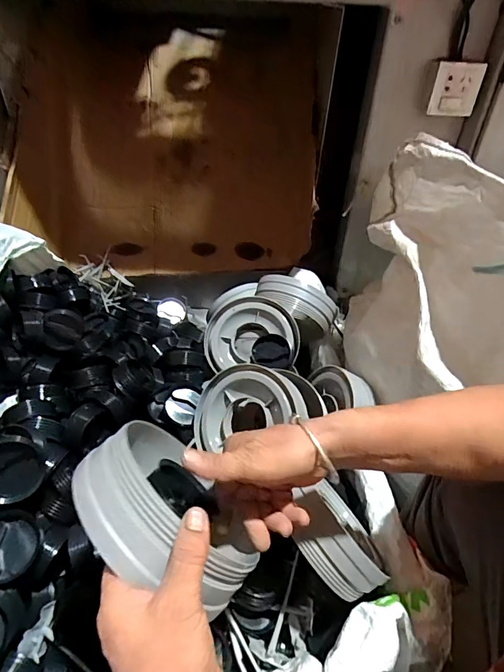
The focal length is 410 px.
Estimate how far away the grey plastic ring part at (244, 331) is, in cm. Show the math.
Edges: (204, 334), (299, 334)
Real span ~ 16.7 cm
Apparent span = 299 - 204 = 95 px
Depth = focal length * real span / apparent span = 410 * 16.7 / 95 = 72.1 cm
